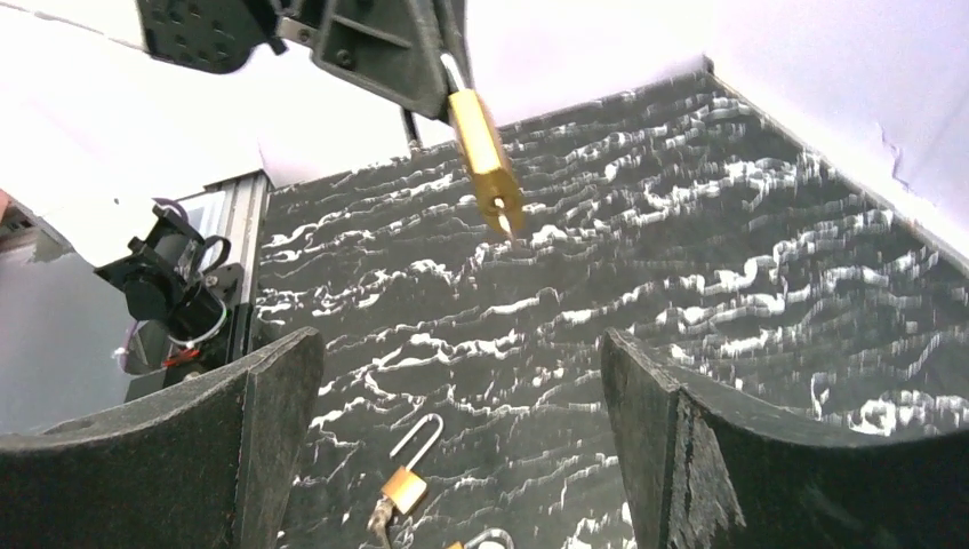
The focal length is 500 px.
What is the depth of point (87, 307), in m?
0.640
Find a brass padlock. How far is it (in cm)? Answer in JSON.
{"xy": [499, 197], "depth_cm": 17.9}
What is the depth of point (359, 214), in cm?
67.2
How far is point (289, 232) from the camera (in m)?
0.671
